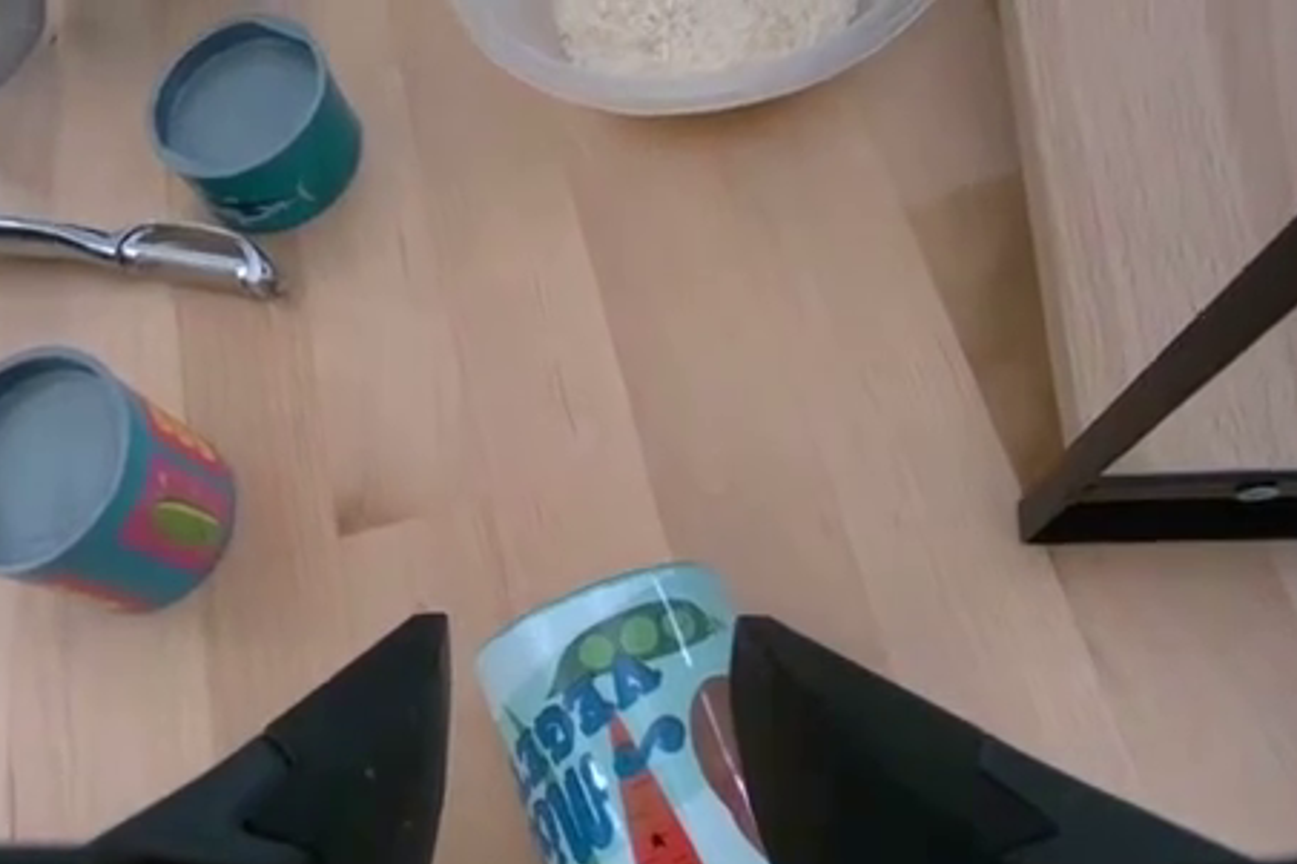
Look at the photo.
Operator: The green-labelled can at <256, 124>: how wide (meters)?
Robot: Approximately 0.070 m
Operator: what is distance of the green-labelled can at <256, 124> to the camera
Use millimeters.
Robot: Approximately 304 mm
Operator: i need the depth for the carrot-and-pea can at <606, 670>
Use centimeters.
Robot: Approximately 19.2 cm
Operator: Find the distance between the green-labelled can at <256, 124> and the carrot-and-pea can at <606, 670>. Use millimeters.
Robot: Approximately 220 mm
